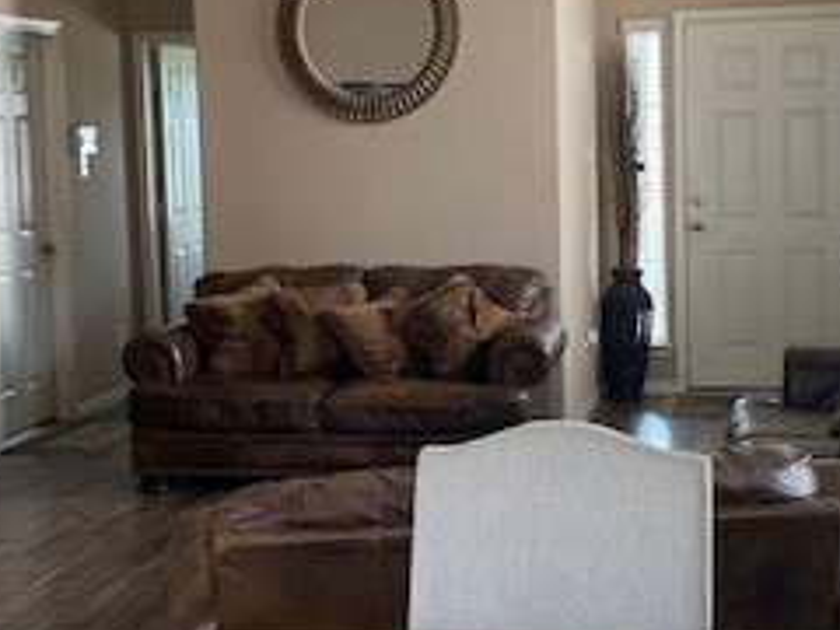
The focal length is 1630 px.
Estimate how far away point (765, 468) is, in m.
2.912
